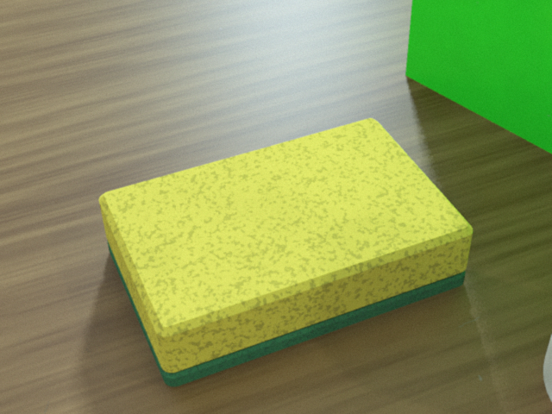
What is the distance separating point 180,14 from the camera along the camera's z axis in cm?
44.3

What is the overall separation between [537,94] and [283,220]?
0.125m

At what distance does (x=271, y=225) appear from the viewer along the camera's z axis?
11.27 inches

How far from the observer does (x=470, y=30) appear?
0.357 meters

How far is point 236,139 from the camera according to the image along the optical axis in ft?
1.198

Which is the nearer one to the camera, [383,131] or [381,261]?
[381,261]

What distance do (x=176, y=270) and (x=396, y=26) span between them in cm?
21.1

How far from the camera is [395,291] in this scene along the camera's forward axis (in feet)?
0.939

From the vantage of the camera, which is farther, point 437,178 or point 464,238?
point 437,178

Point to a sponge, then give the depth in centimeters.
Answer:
[280,247], 27.9 centimeters

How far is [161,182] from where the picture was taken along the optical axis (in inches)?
11.96

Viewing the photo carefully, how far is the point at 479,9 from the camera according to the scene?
0.348 m

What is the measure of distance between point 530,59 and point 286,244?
0.131 metres

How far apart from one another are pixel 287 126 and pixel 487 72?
8.5 cm

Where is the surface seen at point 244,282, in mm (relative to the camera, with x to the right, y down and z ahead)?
(-10, 23, 268)

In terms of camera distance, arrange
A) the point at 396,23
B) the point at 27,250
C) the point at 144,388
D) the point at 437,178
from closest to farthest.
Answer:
the point at 144,388 → the point at 27,250 → the point at 437,178 → the point at 396,23

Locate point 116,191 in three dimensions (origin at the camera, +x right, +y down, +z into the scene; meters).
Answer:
(-0.054, -0.005, 0.300)

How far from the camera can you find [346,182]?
0.990ft
